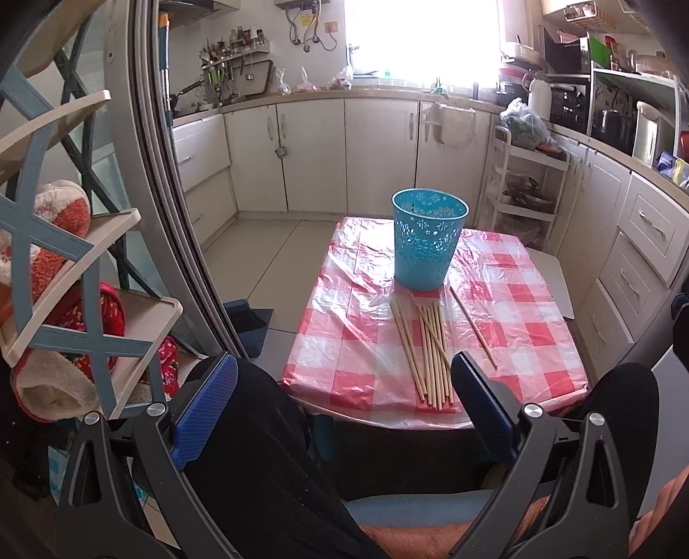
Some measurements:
**Question:** From this vantage point, how far off is the blue cup near (429, 241)?
(A) 9.2 centimeters
(B) 83.3 centimeters
(C) 39.9 centimeters
(D) 19.1 centimeters
**Answer:** (C)

**Question:** Camera-to-pixel (275, 303) range?
(A) 107.4 centimeters
(B) 49.3 centimeters
**Answer:** (A)

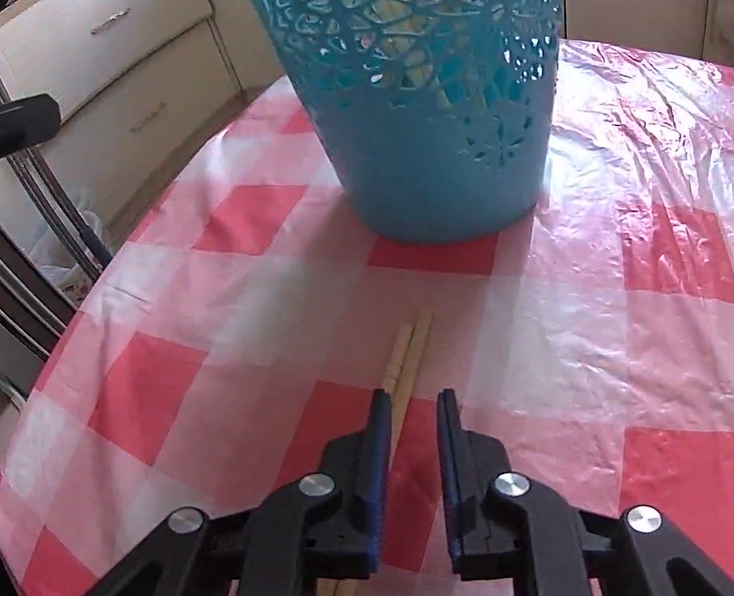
**Question:** From this vantage point, how far off is the checked cloth near (728, 265)?
(A) 13.3 centimeters
(B) 3.4 centimeters
(C) 6.7 centimeters
**Answer:** (A)

**Question:** Camera-to-pixel (207, 542) range?
(A) 15.5 centimeters
(B) 10.1 centimeters
(C) 6.6 centimeters
**Answer:** (C)

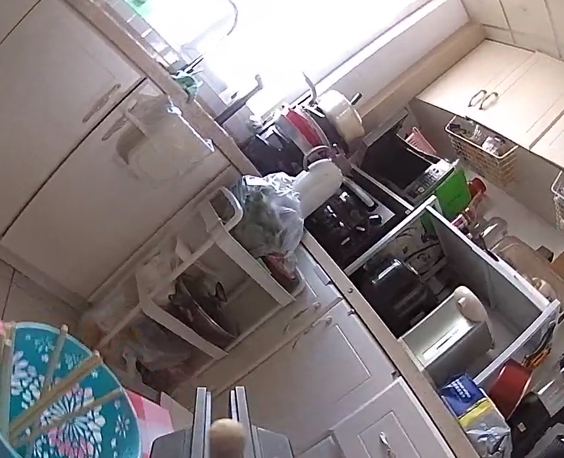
**Question:** From this vantage point, how far off is the blue perforated holder near (33, 430)?
(A) 39.3 centimeters
(B) 22.9 centimeters
**Answer:** (B)

**Question:** Camera-to-pixel (485, 25) range?
(A) 178.1 centimeters
(B) 386.4 centimeters
**Answer:** (A)

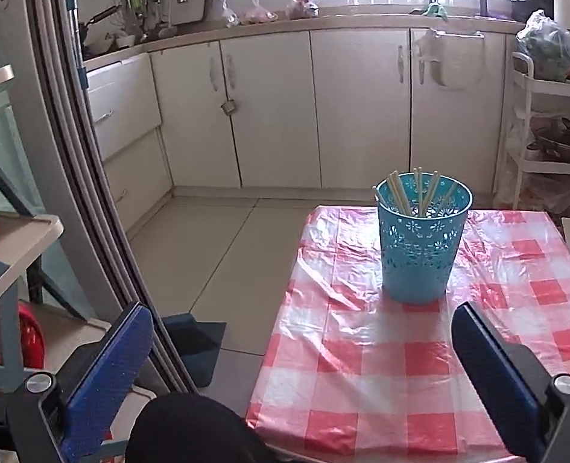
**Question:** From this vantage point, how far off is the white wheeled rack near (559, 167)?
(A) 60.2 centimeters
(B) 99.4 centimeters
(C) 164.0 centimeters
**Answer:** (B)

**Question:** Camera-to-small table near (399, 381) range?
(A) 41.0 centimeters
(B) 26.3 centimeters
**Answer:** (A)

